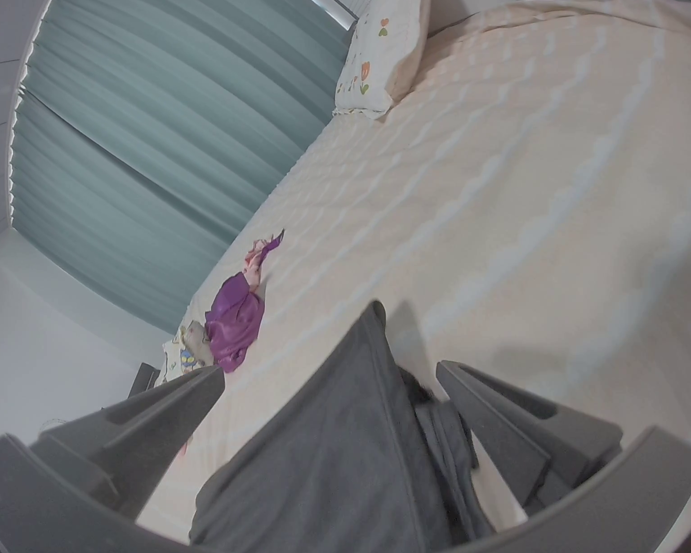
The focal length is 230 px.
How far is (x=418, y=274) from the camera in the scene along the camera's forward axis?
0.621 ft

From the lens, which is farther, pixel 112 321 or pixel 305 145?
pixel 112 321

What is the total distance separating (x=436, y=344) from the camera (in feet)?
0.492

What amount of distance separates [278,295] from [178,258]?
6.035 ft

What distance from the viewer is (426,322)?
16.4 centimetres

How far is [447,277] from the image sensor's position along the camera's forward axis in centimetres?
16.7

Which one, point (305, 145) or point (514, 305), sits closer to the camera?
point (514, 305)

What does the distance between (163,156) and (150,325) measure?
1990 millimetres

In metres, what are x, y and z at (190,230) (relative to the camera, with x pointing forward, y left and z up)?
(1.529, 1.184, 0.331)

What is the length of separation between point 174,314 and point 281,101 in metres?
2.284

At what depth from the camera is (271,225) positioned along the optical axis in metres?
0.690

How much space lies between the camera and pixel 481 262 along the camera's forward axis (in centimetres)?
15.0

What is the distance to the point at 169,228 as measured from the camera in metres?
1.484

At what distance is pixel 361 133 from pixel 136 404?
22.69 inches

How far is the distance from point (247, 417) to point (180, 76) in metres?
1.698

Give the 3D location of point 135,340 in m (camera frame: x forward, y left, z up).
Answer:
(1.926, 2.271, -0.770)

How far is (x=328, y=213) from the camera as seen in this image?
393mm

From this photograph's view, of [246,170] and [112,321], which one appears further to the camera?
[112,321]

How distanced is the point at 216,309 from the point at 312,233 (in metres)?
0.233

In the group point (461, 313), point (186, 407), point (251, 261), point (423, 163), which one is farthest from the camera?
point (251, 261)

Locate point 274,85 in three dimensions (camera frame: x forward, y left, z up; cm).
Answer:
(104.4, 39.4, 110.3)

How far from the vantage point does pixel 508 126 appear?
172 mm

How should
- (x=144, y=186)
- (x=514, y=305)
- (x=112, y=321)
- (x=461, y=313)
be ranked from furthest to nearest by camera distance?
(x=112, y=321), (x=144, y=186), (x=461, y=313), (x=514, y=305)
